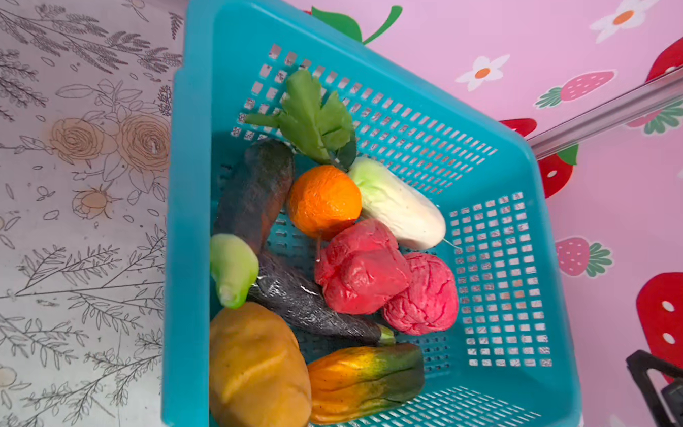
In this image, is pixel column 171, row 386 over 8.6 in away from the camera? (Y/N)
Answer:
N.
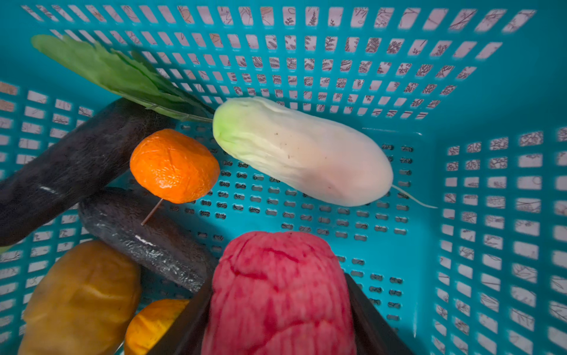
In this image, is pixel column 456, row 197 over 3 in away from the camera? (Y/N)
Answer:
Y.
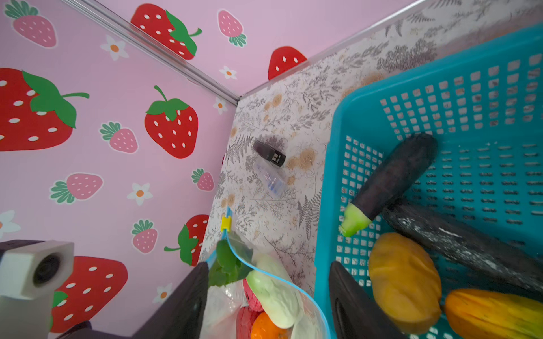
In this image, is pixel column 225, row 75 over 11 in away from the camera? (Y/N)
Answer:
Y.
